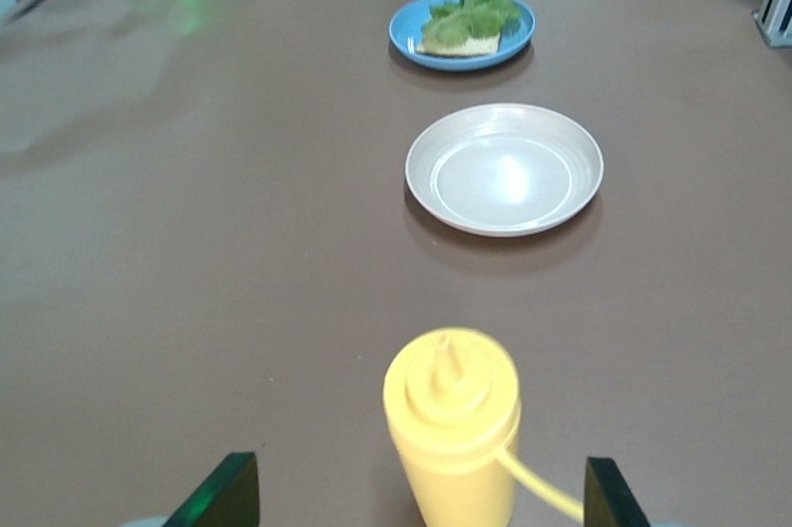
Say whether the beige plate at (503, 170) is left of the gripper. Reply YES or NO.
NO

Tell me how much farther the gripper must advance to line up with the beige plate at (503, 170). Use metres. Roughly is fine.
About 0.43 m

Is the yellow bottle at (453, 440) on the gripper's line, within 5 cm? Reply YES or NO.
YES

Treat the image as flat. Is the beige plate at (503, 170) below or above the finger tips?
Above

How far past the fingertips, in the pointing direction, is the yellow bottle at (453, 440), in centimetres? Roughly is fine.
About 7 cm

